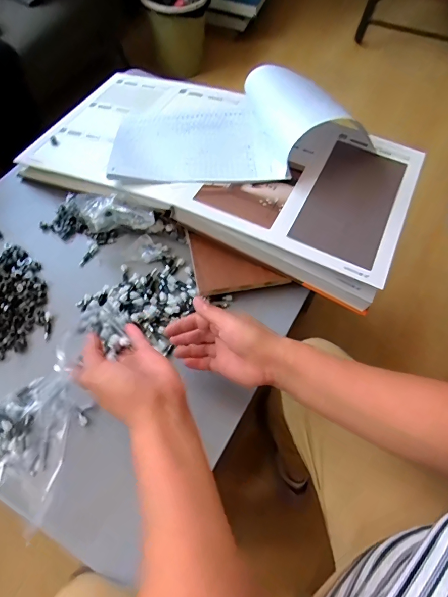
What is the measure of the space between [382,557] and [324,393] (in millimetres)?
162

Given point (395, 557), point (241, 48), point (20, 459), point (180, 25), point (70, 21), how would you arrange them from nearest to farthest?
point (395, 557)
point (20, 459)
point (70, 21)
point (180, 25)
point (241, 48)

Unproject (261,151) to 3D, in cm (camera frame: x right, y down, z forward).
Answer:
(6.2, -24.8, 66.2)

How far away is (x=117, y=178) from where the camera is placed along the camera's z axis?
2.029ft

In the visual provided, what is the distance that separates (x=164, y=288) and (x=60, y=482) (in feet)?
0.983

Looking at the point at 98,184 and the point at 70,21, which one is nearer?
the point at 98,184

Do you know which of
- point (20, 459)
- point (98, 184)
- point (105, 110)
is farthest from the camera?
point (105, 110)

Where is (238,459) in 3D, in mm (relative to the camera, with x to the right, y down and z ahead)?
(35, 380, 929)

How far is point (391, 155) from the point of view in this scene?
68.7 cm

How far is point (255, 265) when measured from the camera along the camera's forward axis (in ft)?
1.975

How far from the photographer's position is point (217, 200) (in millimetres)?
614

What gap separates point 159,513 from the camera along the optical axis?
0.972 ft

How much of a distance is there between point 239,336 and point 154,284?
0.229 meters

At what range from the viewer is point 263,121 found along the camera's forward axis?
709mm

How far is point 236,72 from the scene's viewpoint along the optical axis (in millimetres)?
1626

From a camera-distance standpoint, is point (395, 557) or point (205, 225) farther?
point (205, 225)

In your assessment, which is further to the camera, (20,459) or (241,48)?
(241,48)

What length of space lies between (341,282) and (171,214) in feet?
0.915

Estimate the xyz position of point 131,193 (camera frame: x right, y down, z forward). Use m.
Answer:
(-0.145, -0.164, 0.618)

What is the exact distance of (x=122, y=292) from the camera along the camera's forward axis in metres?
0.609

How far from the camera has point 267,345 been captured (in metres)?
0.439

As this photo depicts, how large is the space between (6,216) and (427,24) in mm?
2236

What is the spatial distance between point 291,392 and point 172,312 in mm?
231
